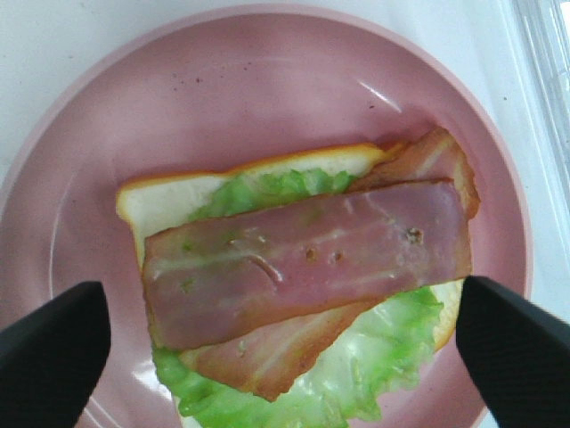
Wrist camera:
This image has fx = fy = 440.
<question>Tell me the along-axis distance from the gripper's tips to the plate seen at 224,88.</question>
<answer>I'd say 7.5 centimetres.</answer>
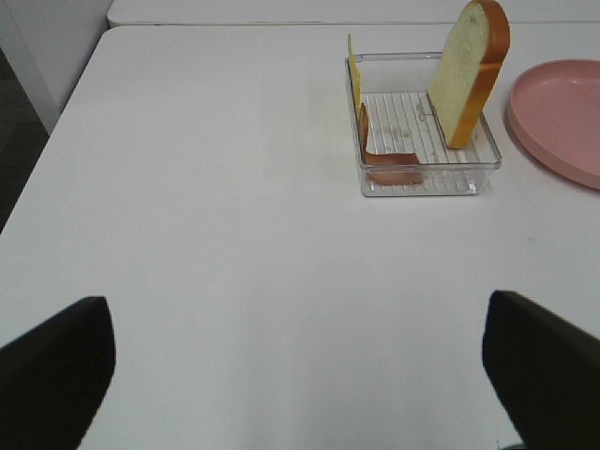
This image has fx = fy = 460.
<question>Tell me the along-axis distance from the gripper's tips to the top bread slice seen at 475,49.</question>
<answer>I'd say 37.2 centimetres.</answer>
